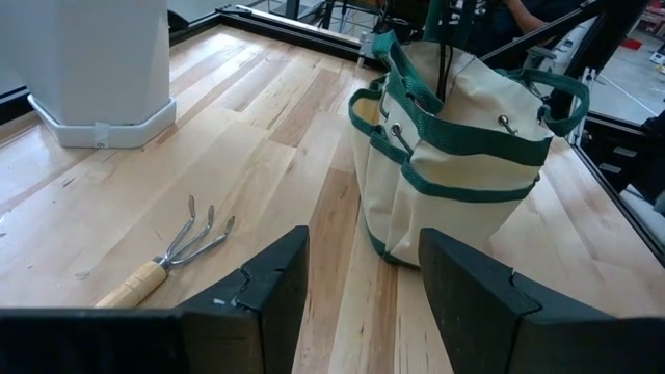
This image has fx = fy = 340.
Compared with the fingertips, the rake seen at x=170, y=255 sits off to the side by 0.132 m to the left.
In the gripper's forward direction, the gap from the tips to the rake seen at x=170, y=255 measures 0.120 m.
